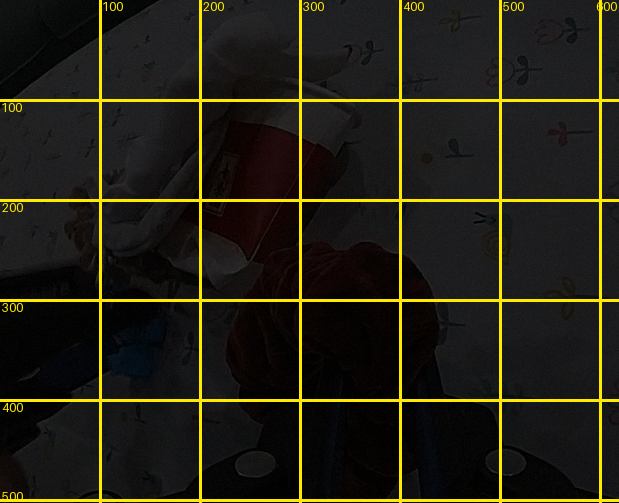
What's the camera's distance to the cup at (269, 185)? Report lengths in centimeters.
19

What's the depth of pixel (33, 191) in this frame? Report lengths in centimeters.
38

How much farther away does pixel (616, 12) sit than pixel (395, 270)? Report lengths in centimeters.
7

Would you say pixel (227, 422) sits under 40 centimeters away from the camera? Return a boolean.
True

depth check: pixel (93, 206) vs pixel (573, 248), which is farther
pixel (93, 206)

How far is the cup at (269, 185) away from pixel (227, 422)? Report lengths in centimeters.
10

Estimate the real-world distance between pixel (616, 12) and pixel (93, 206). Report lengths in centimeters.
25

